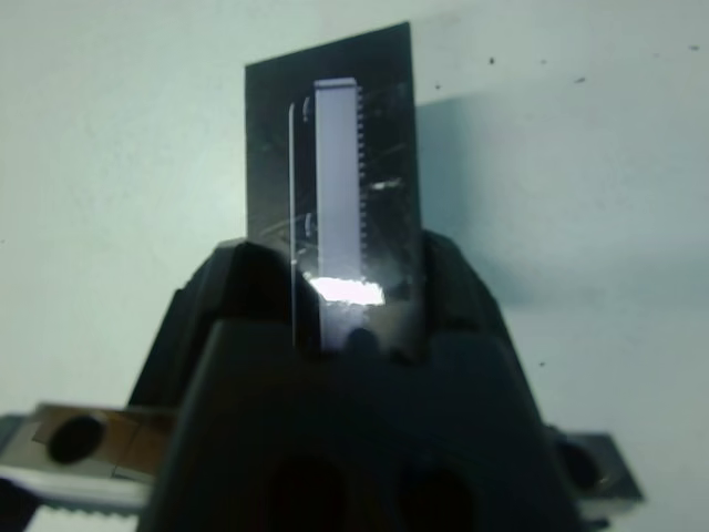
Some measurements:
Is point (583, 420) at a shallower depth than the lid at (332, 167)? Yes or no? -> No.
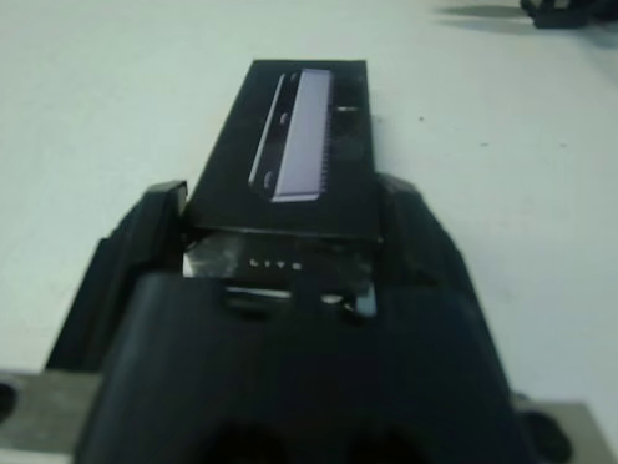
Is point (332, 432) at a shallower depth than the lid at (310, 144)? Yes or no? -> Yes.
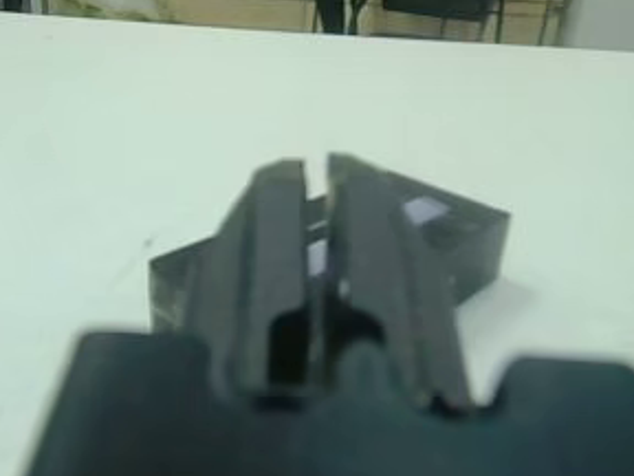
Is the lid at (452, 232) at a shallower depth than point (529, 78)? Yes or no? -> Yes.
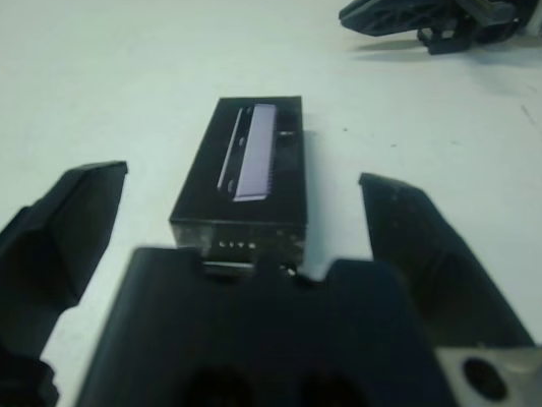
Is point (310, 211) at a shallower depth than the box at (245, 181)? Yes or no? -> No.
